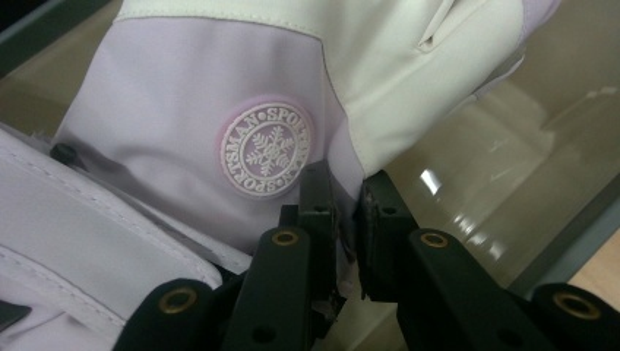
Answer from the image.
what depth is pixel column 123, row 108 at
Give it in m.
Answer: 0.08 m
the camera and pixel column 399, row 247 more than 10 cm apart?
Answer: nope
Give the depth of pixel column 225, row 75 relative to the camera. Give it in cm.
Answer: 8 cm
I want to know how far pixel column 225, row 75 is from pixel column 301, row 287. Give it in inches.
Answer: 2 in
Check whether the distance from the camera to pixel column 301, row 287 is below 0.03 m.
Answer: nope
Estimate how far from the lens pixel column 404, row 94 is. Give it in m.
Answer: 0.09 m
